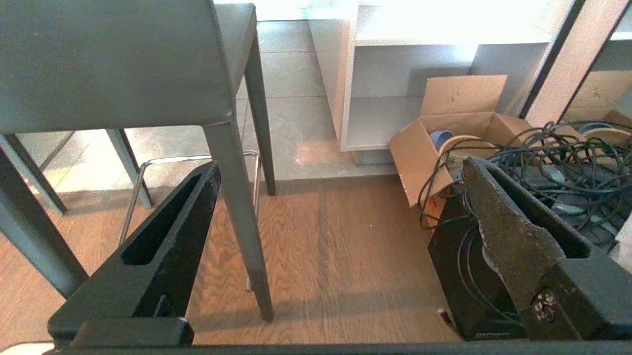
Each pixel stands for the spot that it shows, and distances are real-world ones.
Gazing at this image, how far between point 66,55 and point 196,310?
1.983 ft

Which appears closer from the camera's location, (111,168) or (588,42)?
(588,42)

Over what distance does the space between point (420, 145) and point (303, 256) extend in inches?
16.79

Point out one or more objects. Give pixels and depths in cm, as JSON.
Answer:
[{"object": "cardboard box", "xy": [418, 157], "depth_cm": 82.6}]

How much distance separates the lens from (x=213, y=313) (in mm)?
726

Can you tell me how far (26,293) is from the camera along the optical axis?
754 mm

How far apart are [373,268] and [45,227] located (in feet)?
2.203

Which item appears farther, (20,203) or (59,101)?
(20,203)

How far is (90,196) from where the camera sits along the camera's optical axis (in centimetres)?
98.4

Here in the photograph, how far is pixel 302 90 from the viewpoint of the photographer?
4.808 feet

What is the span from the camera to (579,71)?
0.722m

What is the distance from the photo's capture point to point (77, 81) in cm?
32.2

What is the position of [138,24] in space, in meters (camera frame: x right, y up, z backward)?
(-0.171, 0.147, -0.296)

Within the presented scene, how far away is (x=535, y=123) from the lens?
0.877 meters

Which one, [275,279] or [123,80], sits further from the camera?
[275,279]

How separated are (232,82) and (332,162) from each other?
0.751m

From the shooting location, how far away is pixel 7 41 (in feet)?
0.958

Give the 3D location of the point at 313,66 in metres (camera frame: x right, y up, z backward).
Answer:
(-0.026, 0.589, -1.641)
